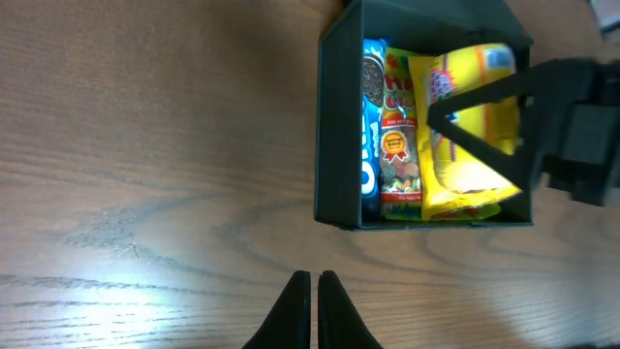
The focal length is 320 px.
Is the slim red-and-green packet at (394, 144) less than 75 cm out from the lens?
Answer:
yes
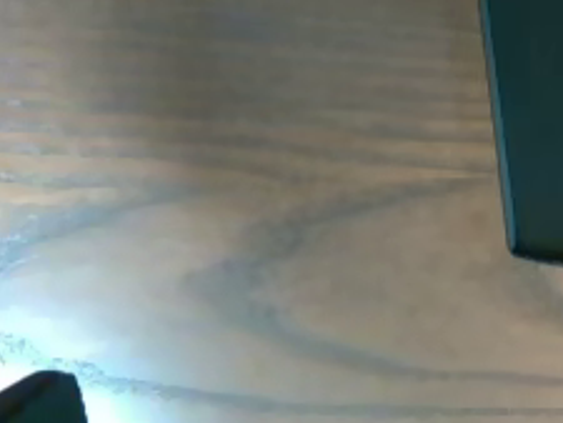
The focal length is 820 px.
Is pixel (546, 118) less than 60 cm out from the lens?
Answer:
yes
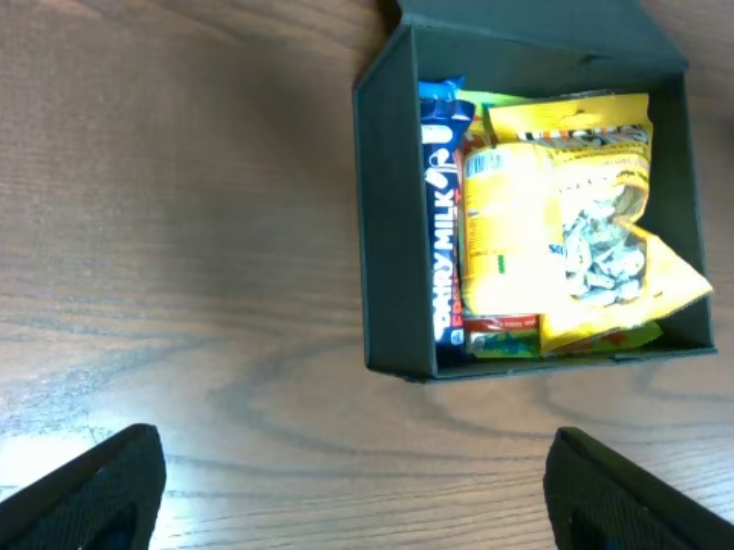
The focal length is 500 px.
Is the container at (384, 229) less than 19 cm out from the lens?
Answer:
no
